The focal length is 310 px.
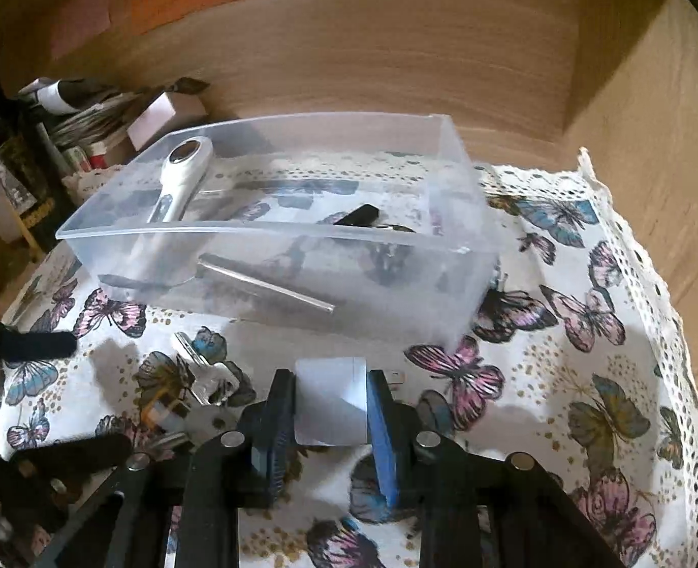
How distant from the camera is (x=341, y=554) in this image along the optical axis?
93mm

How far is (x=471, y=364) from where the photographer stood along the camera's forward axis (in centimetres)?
15.4

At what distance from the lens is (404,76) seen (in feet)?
0.914

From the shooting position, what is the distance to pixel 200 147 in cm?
22.4

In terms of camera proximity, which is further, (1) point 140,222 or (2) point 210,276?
(1) point 140,222

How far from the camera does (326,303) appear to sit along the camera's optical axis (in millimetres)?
151

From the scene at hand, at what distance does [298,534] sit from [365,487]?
1.41 inches

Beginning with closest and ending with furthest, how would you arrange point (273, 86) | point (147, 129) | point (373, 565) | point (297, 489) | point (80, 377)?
point (373, 565) < point (297, 489) < point (80, 377) < point (147, 129) < point (273, 86)

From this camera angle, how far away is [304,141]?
0.261 m

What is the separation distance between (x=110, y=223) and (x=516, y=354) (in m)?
0.292

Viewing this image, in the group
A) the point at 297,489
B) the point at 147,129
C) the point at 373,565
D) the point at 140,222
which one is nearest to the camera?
the point at 373,565

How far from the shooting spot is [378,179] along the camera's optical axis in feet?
0.913

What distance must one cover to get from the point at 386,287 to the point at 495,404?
3.24 inches

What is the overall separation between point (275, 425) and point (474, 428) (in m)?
0.100

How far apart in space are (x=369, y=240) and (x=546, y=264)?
16.7 cm

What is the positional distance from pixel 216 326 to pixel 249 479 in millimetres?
128

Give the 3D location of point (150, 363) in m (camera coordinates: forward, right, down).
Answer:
(0.156, -0.119, 0.047)

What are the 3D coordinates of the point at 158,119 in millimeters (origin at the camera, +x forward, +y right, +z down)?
(258, -200, -182)

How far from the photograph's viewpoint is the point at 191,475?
0.056 m

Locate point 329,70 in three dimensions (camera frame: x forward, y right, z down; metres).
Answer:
(0.283, -0.016, -0.232)

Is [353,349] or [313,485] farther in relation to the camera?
[353,349]

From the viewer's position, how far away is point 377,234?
11.2 cm

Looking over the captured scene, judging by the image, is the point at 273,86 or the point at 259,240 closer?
the point at 259,240
